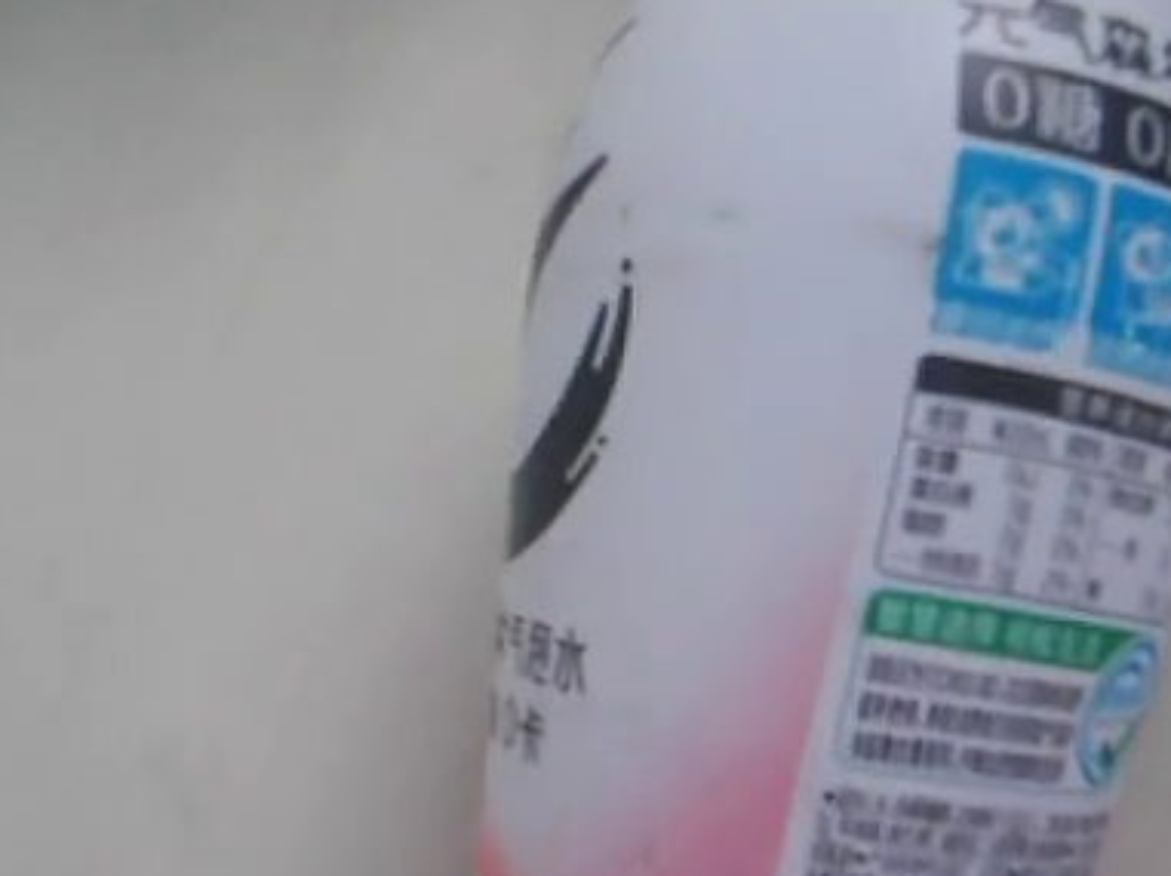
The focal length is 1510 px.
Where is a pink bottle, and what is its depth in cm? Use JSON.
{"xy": [766, 733], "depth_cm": 11.9}
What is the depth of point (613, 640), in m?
0.123
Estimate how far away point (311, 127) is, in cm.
19.2
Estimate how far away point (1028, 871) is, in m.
0.125
